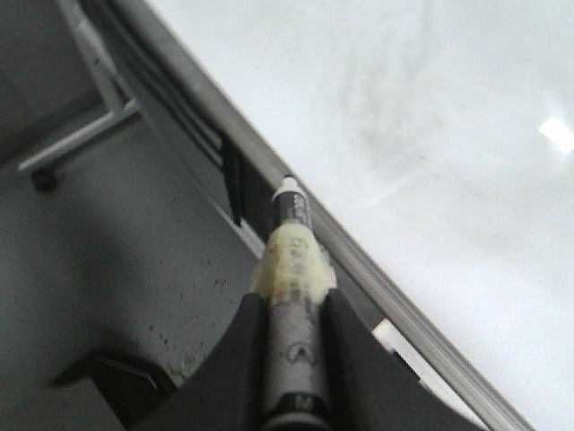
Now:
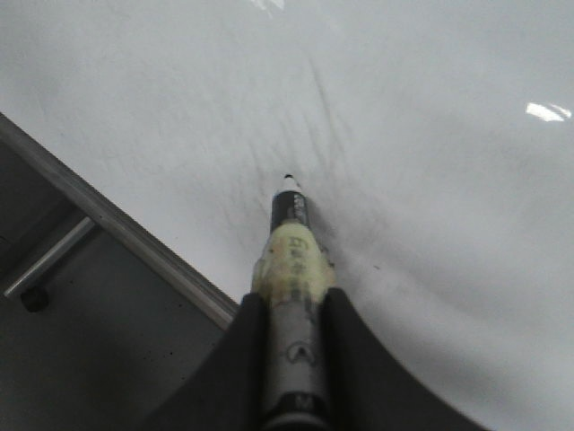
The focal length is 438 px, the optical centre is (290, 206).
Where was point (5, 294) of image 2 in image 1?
[18, 169]
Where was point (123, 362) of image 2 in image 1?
[118, 255]
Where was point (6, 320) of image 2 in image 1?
[14, 192]
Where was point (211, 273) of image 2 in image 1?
[279, 146]
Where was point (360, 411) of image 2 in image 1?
on the gripper
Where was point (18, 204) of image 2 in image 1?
[49, 84]
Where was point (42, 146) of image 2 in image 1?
[148, 13]
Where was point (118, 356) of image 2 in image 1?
[115, 249]
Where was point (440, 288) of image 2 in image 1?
[469, 176]
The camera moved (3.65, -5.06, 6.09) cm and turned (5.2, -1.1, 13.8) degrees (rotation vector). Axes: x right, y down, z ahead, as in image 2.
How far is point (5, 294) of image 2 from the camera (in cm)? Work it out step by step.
Match in image 1: (18, 169)
Lens distortion: small
Corrected for the turn = (18, 169) rotated by (-5.2, 1.1, -13.8) degrees = (32, 273)
Parallax in x = 32 - 5 = 27 px
Pixels from centre = 32 - 290 = -258 px
Depth = (focal length * move right - pixels from centre * move ahead) / parallax = (438 * 3.65 - (-258) * 6.09) / 27 = (1598.7 - (-1571.22)) / 27 = 3169.92 / 27 = 117.4 cm
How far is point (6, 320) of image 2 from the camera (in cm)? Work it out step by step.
Match in image 1: (14, 192)
Lens distortion: small
Corrected for the turn = (14, 192) rotated by (-5.2, 1.1, -13.8) degrees = (33, 296)
Parallax in x = 33 - 6 = 27 px
Pixels from centre = 33 - 290 = -257 px
Depth = (focal length * move right - pixels from centre * move ahead) / parallax = (438 * 3.65 - (-257) * 6.09) / 27 = (1598.7 - (-1565.13)) / 27 = 3163.83 / 27 = 117.2 cm
